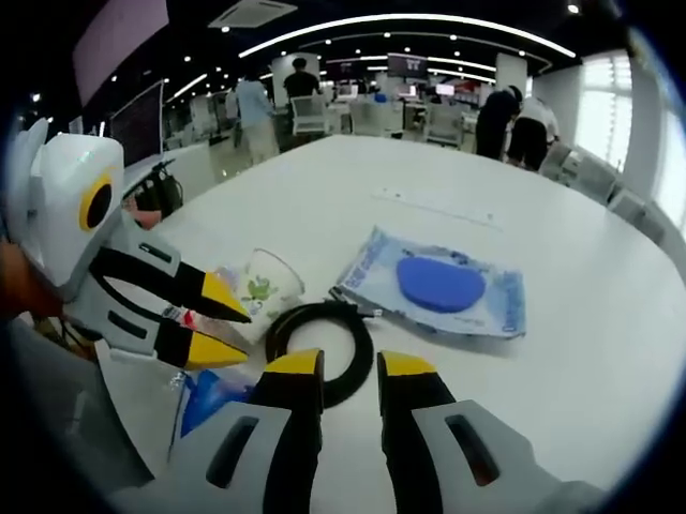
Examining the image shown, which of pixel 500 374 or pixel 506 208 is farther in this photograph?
pixel 506 208

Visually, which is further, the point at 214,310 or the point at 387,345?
the point at 387,345

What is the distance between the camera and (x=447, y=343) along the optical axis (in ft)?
0.653

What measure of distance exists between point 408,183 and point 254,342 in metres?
0.457

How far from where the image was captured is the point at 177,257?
0.427ft

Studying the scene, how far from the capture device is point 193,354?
0.328ft

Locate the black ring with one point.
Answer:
[361, 349]

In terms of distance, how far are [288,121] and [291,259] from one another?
305.4 centimetres

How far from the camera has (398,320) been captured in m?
0.226

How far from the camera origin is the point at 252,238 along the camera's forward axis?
0.356m

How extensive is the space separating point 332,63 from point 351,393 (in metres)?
3.730

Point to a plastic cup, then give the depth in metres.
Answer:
[265,284], 0.198 metres

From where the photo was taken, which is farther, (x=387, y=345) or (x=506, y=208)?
(x=506, y=208)

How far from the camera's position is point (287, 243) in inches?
13.30

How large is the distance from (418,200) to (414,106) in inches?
118.83

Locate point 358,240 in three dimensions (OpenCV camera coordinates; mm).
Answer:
(16, -18, 336)

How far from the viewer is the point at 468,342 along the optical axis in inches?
7.72

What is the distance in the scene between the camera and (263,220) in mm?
398

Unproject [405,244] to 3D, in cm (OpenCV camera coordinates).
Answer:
(7.8, -1.1, 30.0)
